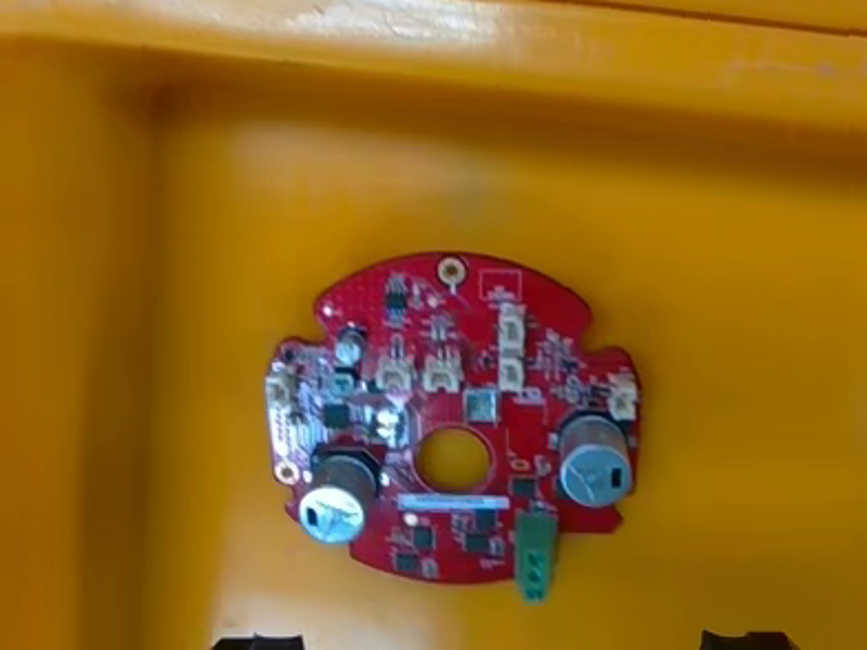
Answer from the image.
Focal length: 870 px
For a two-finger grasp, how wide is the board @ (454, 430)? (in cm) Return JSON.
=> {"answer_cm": 9.0}
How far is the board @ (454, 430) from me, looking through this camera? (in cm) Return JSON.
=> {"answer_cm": 21.6}
